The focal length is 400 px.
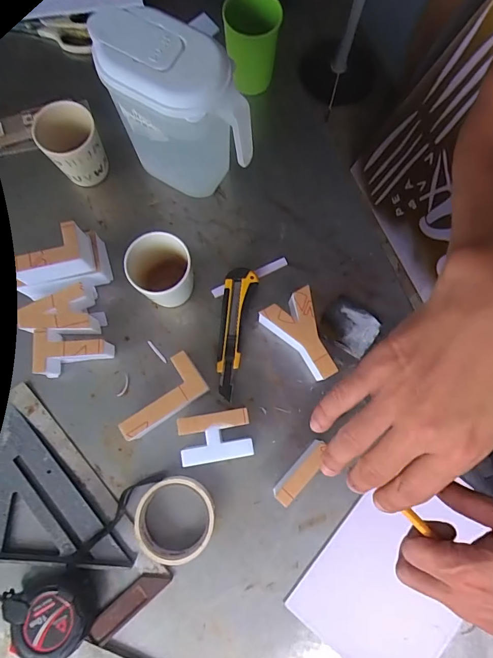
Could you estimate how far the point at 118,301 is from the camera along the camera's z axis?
537mm

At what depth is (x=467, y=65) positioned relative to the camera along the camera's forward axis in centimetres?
91.9

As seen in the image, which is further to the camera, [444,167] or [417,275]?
[417,275]

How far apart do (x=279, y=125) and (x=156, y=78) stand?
3.506ft

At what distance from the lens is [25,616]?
0.420 meters

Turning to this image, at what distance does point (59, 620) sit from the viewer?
1.374 ft

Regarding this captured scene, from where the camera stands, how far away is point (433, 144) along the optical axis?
1.054 metres

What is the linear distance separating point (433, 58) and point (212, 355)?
95.7 centimetres

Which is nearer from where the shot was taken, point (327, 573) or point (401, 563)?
point (401, 563)

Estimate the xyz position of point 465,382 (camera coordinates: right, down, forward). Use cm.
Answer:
(11.4, 2.8, 20.6)

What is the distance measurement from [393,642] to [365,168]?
1227mm

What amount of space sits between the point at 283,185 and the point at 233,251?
39.40 inches

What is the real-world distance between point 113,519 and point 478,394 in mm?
426

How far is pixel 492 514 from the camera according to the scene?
0.922 ft

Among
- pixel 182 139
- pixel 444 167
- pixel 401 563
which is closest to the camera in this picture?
pixel 401 563

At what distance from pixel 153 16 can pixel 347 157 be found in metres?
1.027

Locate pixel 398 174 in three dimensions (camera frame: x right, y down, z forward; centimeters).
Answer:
(45.7, -46.4, 119.2)

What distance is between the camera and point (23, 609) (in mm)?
423

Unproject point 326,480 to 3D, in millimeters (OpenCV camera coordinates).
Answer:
(95, 181, 474)

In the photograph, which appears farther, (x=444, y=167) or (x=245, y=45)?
(x=444, y=167)

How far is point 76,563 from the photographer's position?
452 mm

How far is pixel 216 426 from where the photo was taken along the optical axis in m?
0.458

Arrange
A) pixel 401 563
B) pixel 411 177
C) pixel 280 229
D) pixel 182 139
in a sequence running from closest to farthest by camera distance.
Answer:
1. pixel 401 563
2. pixel 182 139
3. pixel 280 229
4. pixel 411 177
